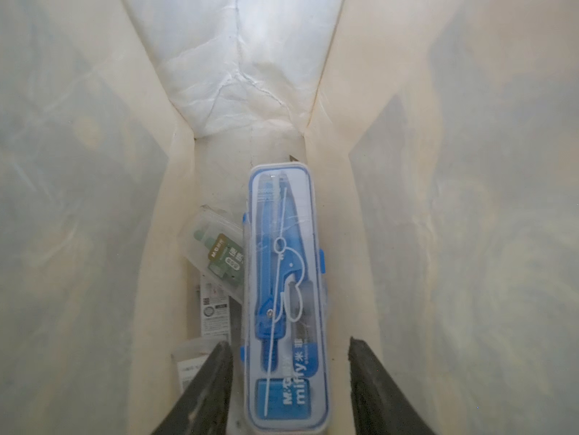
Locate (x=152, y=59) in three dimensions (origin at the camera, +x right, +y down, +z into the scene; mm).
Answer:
(-93, -100, 164)

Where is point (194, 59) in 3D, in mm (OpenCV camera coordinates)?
(-70, -109, 179)

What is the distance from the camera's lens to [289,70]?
0.186 metres

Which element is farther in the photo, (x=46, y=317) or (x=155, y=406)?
(x=155, y=406)

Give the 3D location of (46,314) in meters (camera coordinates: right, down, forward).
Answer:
(-0.100, 0.038, 0.100)

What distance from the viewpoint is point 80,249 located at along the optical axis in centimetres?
11.3

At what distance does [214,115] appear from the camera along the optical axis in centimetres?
23.6

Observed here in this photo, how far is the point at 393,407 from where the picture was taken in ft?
0.206

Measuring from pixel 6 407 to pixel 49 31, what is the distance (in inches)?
5.14

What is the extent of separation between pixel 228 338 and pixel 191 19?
0.216 metres

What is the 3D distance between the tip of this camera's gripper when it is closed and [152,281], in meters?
0.119

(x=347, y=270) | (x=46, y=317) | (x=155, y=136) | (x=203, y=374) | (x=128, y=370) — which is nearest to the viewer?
(x=203, y=374)

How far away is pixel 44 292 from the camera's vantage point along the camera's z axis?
3.86 inches

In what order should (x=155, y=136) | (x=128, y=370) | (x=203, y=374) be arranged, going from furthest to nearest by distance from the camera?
(x=155, y=136) → (x=128, y=370) → (x=203, y=374)

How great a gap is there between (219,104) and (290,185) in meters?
0.145

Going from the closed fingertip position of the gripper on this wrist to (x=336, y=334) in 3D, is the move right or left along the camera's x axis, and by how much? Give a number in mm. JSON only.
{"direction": "right", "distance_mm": 37}

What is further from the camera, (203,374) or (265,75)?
(265,75)

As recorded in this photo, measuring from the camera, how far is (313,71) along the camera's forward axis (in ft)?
0.597

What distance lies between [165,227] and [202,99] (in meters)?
0.111

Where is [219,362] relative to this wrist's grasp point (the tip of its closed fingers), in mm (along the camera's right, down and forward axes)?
(-23, -5, -15)

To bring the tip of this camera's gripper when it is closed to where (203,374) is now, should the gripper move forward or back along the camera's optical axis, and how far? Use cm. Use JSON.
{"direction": "back", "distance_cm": 2.0}

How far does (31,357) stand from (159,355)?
82mm

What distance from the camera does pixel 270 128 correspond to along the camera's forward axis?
0.250 meters

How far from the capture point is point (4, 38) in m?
0.076

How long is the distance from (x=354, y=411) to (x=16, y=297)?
5.15 inches

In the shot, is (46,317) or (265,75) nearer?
(46,317)

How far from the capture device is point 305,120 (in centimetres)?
23.2
